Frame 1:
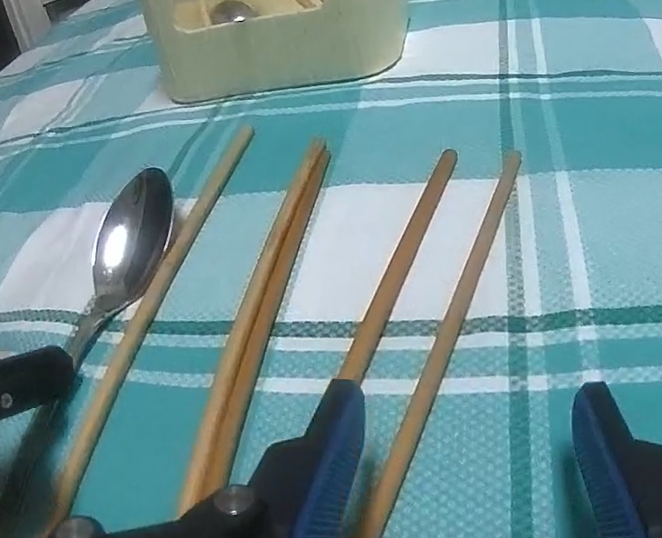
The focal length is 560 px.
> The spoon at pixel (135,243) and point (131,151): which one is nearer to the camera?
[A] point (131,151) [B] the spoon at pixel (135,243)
B
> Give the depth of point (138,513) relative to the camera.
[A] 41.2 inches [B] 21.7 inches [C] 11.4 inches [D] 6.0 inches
D
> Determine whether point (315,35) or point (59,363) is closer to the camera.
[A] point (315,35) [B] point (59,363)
B
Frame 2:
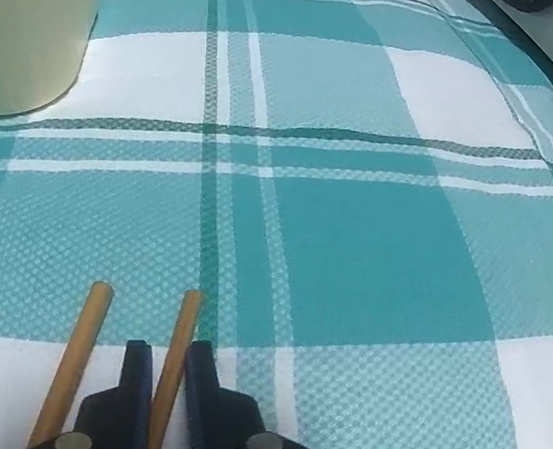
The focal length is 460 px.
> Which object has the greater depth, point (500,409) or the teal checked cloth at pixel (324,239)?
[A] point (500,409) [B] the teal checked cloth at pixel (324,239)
B
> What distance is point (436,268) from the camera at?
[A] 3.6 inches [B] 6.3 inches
B
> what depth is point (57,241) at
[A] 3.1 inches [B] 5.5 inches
B
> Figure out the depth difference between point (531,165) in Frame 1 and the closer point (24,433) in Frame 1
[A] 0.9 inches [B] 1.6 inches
B
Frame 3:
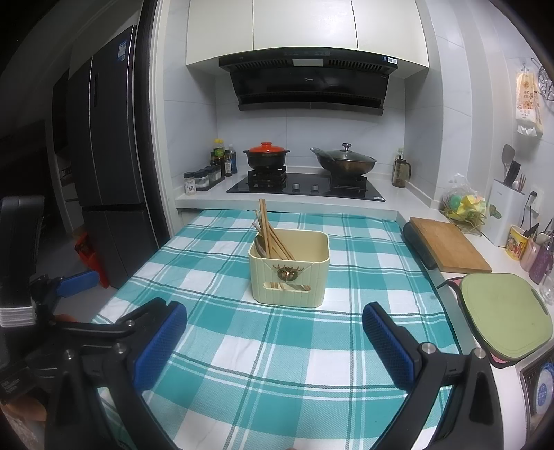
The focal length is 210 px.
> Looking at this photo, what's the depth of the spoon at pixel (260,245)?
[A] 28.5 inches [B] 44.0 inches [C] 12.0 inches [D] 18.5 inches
D
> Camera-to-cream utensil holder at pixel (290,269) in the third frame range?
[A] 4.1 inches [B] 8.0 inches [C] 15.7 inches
C
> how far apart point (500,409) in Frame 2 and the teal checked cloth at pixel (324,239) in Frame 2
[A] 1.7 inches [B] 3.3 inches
B
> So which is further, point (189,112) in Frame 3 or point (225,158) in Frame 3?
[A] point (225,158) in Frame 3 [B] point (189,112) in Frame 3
A
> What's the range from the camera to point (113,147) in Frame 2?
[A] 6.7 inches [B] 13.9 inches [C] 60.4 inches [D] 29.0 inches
A
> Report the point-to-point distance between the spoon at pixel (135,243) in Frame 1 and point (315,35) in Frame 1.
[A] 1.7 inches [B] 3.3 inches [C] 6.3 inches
C
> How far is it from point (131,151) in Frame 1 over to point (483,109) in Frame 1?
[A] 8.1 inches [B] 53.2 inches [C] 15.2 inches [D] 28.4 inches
A
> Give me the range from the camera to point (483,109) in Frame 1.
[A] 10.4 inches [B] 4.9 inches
A
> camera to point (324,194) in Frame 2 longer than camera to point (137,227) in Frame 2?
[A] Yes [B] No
A
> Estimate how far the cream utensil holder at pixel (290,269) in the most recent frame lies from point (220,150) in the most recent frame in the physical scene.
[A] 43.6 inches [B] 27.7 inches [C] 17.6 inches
A
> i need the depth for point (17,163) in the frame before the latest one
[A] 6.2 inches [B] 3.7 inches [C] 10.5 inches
A
